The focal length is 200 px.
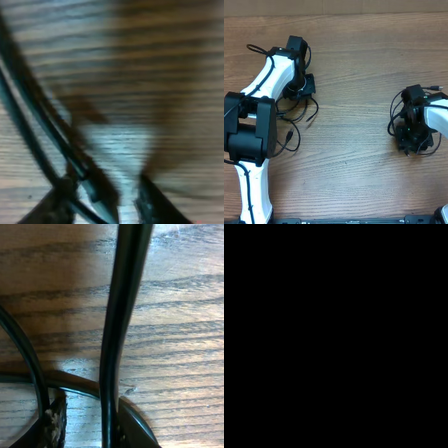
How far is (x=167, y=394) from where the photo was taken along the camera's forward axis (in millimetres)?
104

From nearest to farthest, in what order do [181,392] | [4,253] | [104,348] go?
[4,253]
[104,348]
[181,392]

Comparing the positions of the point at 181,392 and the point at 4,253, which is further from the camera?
the point at 181,392

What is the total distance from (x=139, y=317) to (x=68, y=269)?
1.31 inches

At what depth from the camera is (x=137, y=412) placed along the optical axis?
105mm

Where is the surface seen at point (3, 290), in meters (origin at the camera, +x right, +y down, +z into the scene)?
(-0.039, -0.016, 0.068)

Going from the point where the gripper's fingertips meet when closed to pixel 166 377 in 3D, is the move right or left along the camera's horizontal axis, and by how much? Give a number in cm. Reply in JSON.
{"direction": "right", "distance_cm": 3.7}

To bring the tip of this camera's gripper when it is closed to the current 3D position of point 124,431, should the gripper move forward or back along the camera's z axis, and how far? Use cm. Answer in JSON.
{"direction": "back", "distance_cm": 3.1}

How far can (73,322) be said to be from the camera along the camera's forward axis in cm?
7.8

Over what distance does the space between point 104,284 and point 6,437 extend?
3.53 inches

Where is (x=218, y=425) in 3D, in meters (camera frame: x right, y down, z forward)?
(0.061, 0.051, 0.122)

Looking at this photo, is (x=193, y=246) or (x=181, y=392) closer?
(x=193, y=246)

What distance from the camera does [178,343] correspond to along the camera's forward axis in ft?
0.303

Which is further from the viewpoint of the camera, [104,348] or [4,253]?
[104,348]

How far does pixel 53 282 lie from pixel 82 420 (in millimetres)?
69

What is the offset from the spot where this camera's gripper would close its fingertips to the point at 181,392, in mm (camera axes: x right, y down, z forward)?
(46, -6, 11)

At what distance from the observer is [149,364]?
0.094 m

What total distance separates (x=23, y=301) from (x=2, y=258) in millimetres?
16

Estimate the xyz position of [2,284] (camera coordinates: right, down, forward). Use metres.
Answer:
(-0.038, -0.018, 0.067)

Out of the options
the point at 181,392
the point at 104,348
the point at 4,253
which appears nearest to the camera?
the point at 4,253

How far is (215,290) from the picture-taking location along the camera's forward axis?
0.278 feet

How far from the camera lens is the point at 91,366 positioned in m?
0.088

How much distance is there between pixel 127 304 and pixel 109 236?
2.4cm

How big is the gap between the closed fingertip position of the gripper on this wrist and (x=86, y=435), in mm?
22

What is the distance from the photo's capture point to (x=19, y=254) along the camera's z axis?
64 mm

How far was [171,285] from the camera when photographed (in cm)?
8.0
